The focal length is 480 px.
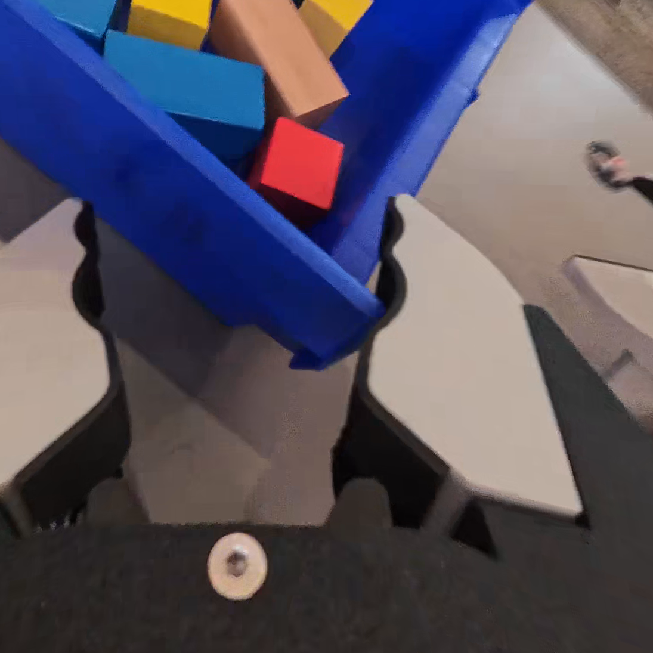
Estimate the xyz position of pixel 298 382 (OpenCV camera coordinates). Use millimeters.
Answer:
(-13, 20, 197)

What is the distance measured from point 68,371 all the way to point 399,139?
15.1 centimetres

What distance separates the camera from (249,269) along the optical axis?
113mm

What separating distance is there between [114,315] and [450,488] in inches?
5.24

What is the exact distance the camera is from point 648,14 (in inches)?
73.55

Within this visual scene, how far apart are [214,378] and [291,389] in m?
0.03

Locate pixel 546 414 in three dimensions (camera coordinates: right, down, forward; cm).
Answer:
(3.0, 1.1, 7.9)

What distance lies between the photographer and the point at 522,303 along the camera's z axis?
0.316 ft

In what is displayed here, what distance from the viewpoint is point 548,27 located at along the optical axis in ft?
1.06

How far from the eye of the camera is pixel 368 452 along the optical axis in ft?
0.27

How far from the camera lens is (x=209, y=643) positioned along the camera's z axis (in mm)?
49

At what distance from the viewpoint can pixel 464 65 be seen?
197mm

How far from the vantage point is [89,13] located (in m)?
0.14

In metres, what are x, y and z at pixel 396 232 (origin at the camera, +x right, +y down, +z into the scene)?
(0.015, -0.022, 0.113)

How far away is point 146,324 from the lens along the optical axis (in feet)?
0.56
